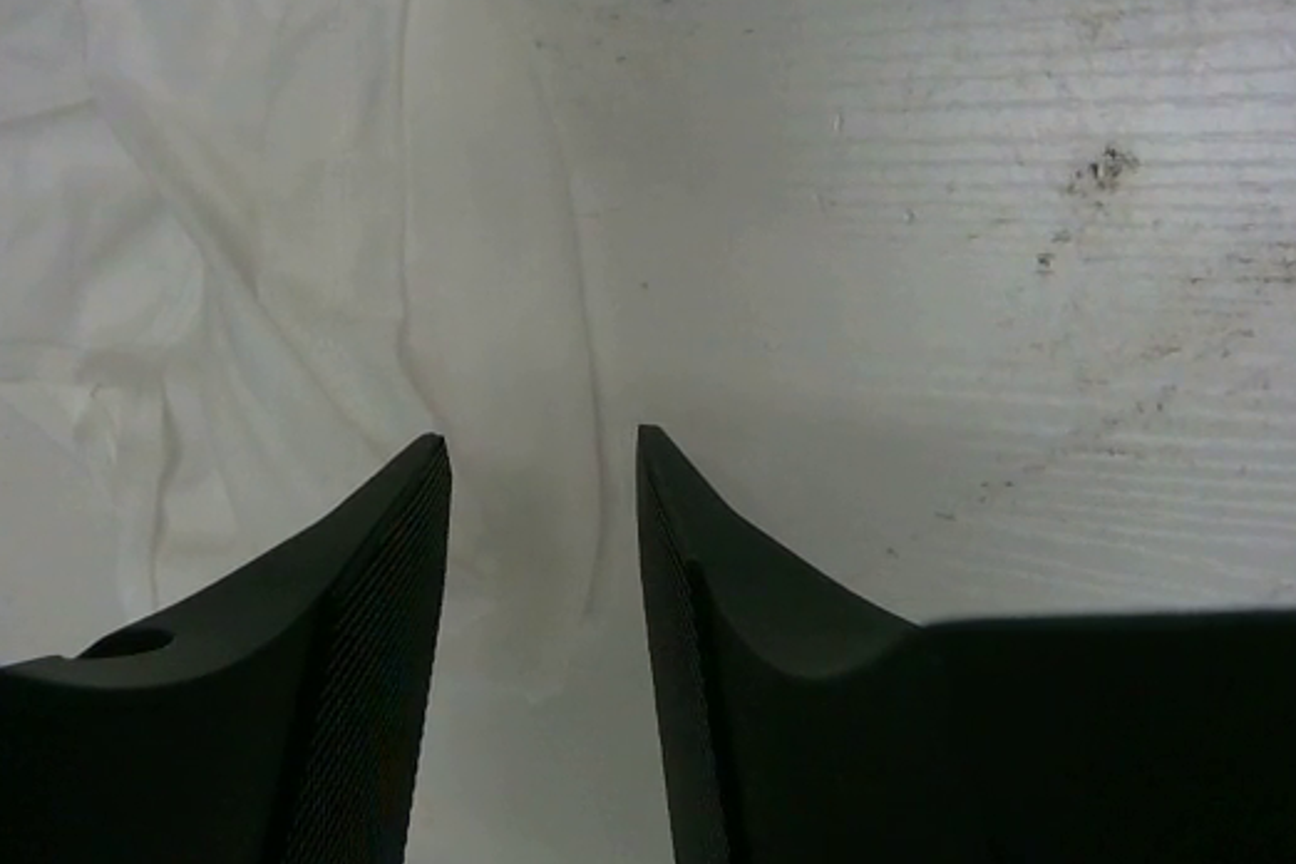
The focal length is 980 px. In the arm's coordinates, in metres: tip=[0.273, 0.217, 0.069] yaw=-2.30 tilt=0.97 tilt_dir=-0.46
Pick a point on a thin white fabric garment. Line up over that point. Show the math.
Thin white fabric garment: pixel (98, 175)
Where the gripper would land: (643, 432)
Offset right in the picture ≈ -0.141 m
Offset up in the picture ≈ 0.063 m
Picture right, in the arm's axes = (cos(yaw), sin(yaw)) = (cos(-2.30), sin(-2.30)) = (-0.666, -0.746)
Picture up, in the arm's axes = (-sin(yaw), cos(yaw)) = (0.746, -0.666)
Move = offset right × picture right + offset up × picture up = -0.141 × (-0.666, -0.746) + 0.063 × (0.746, -0.666) = (0.141, 0.063) m
New position = tip + move = (0.273, 0.217) + (0.141, 0.063) = (0.414, 0.280) m
Distance to move = √(0.141² + 0.063²) = 0.154 m
Lined up before moving (within 0.02 m)? 0.154 ≥ 0.02, so no
